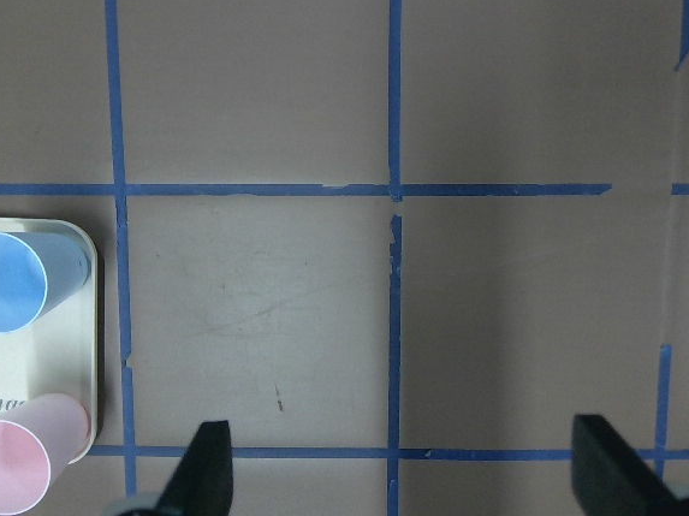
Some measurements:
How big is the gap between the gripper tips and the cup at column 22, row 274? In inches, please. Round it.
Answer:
16 inches
